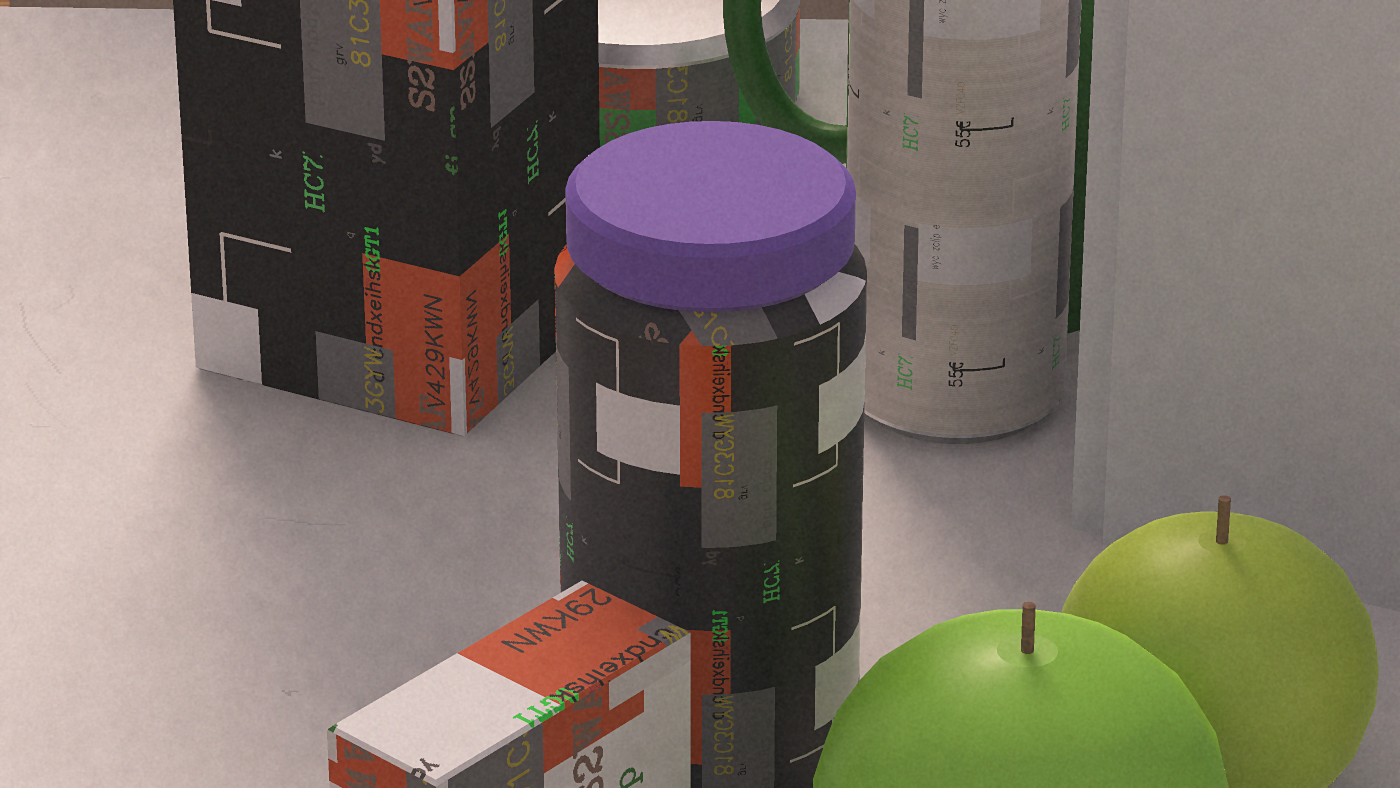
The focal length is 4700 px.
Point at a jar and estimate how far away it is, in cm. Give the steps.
Location: (720, 424)
Endpoints: (558, 454), (863, 454)
Size in pixels = 863 - 558 = 305 px
Physical size: about 6.1 cm
Depth = focal length * physical size / size in pixels = 4700 * 6.1 / 305 = 94.0 cm
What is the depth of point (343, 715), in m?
1.01
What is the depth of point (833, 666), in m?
0.96
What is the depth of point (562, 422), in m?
0.94
